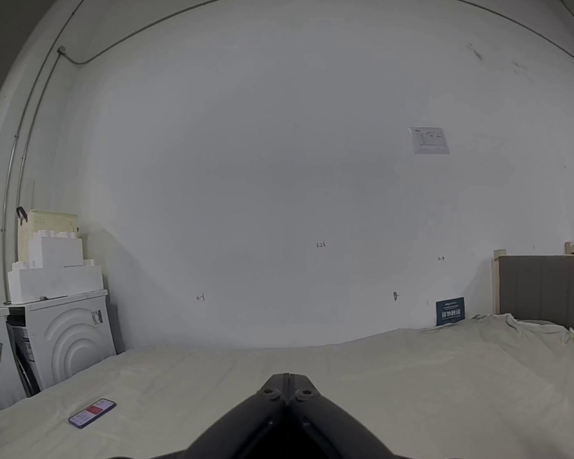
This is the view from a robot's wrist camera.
Question: Tell me the distance from the viewpoint to point (463, 409).
Answer: It's roughly 0.361 m from the lens.

Question: I'm wondering how far point (370, 186) is from point (86, 300).
Answer: ~1.594 m

Question: point (451, 444) further from lens than point (86, 300)
Answer: no

Question: Now determine: point (450, 368) or point (349, 151), which is farther from the camera?
Answer: That's point (349, 151).

Question: how far apart point (349, 151) and point (463, 409)
Answer: roughly 1.168 m

